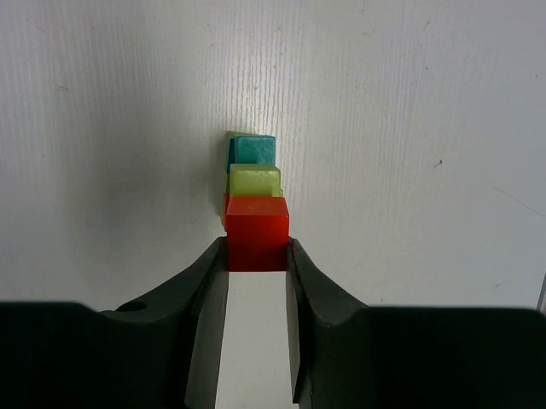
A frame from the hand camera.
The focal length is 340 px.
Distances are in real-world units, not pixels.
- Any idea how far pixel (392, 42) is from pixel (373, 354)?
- About 31.2 centimetres.
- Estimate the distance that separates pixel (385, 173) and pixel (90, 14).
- Close to 27.0 centimetres.
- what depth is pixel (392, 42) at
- Somewhere near 28.5 centimetres.
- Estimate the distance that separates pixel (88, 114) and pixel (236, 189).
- The distance is about 16.3 centimetres.
